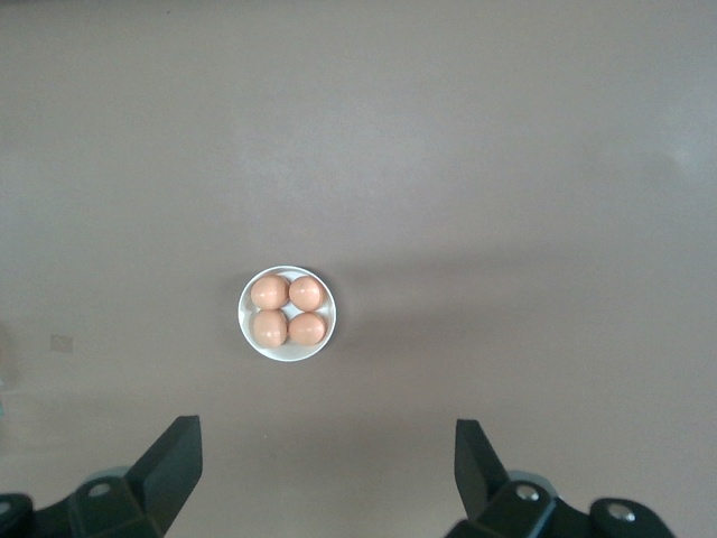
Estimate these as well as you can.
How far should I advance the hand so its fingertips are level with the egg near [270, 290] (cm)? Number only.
36.0

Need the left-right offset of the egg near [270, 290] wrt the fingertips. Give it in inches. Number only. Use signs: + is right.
-3.7

